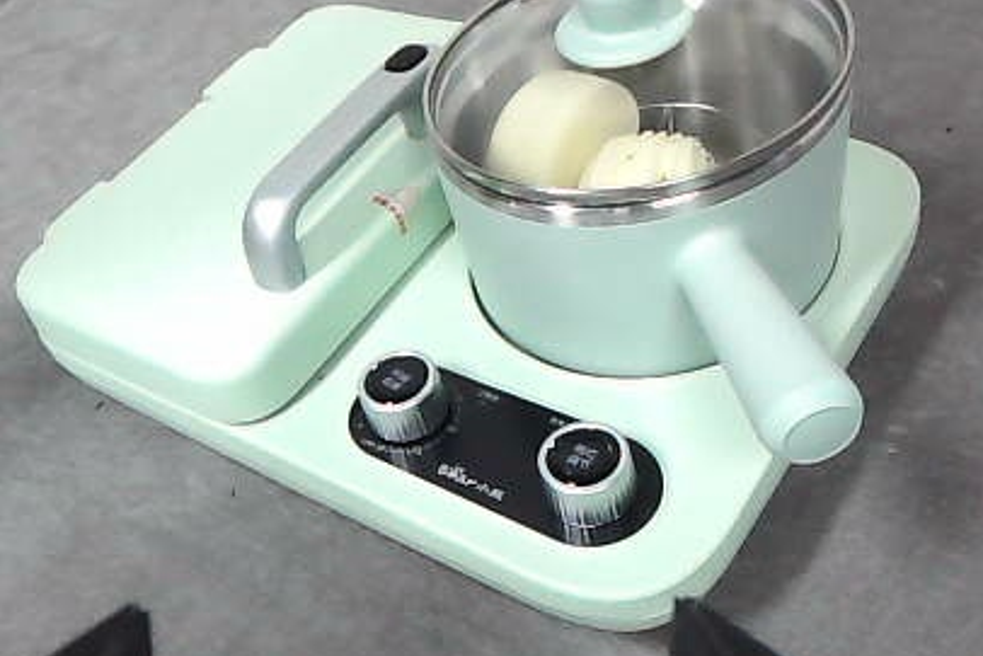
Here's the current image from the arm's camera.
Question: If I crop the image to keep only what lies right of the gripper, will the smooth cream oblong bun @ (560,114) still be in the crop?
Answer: yes

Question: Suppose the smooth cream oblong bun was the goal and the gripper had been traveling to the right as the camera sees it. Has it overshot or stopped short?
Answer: stopped short

